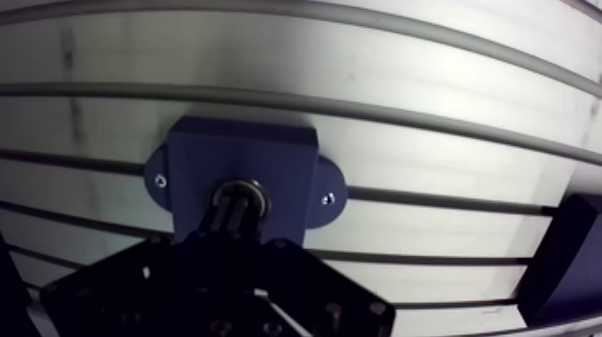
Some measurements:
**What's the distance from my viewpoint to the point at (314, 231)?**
217 millimeters

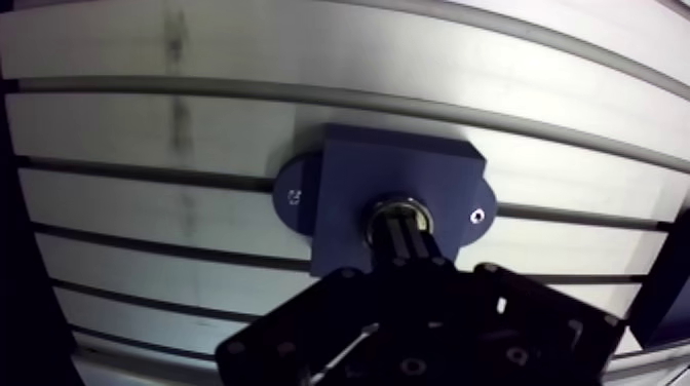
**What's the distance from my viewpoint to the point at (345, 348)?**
125 millimeters

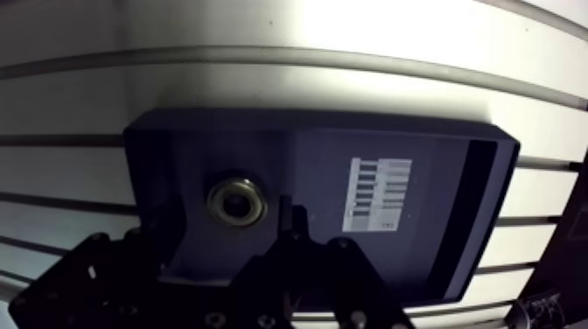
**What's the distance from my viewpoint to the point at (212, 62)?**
165 millimeters

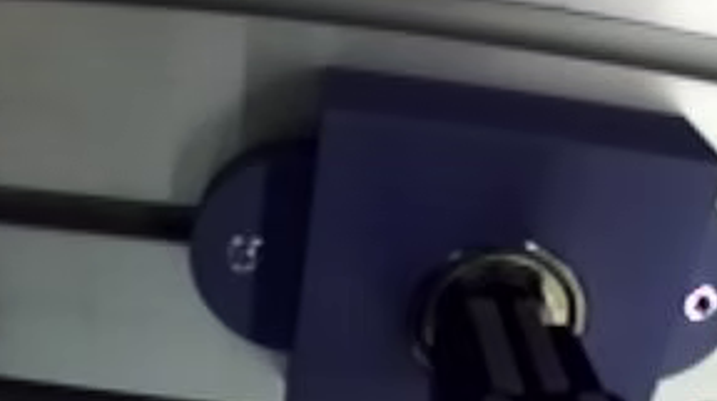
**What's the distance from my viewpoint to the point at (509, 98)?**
179 millimeters

